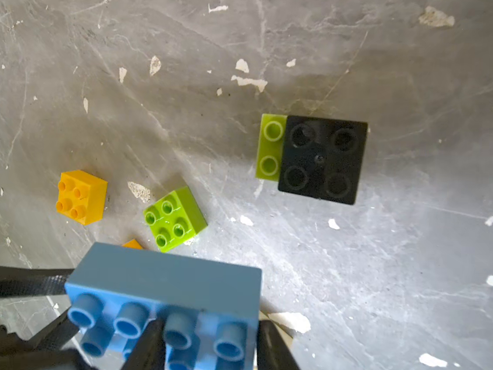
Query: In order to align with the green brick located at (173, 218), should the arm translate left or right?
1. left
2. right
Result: 1
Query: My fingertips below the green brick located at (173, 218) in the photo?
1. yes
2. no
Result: 1
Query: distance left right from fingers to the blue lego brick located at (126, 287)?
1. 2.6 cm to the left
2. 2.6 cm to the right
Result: 1
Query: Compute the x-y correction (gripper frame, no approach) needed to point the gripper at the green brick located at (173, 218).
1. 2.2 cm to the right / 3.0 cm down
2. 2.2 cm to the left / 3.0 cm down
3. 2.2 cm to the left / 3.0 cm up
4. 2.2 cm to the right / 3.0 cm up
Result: 2
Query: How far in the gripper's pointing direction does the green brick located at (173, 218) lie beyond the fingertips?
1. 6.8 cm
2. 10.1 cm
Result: 2
